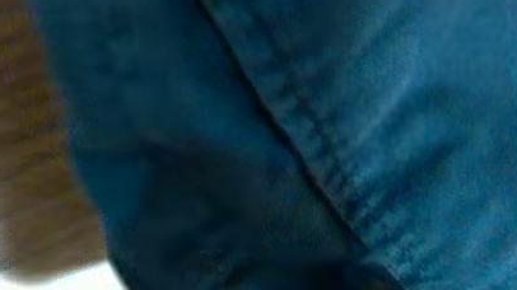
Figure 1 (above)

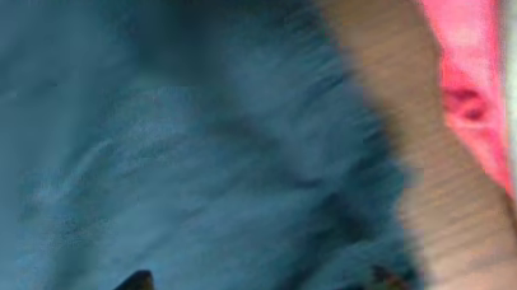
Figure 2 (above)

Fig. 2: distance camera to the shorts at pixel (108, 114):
184 mm.
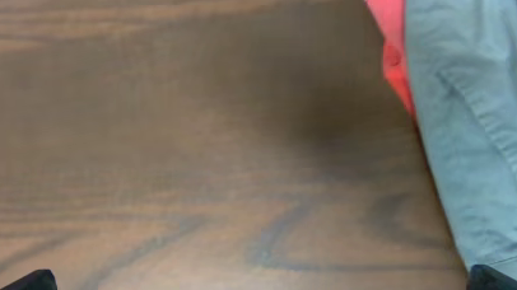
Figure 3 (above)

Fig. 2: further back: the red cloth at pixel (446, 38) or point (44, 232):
Point (44, 232).
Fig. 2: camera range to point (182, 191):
195 mm.
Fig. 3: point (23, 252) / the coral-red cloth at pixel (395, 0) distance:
369 mm.
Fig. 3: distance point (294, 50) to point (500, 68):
162 mm.
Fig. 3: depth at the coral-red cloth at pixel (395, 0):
343 mm.
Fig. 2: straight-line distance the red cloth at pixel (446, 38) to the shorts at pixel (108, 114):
147 mm.
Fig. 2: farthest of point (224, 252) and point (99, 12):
Point (224, 252).
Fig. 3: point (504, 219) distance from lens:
290 mm.
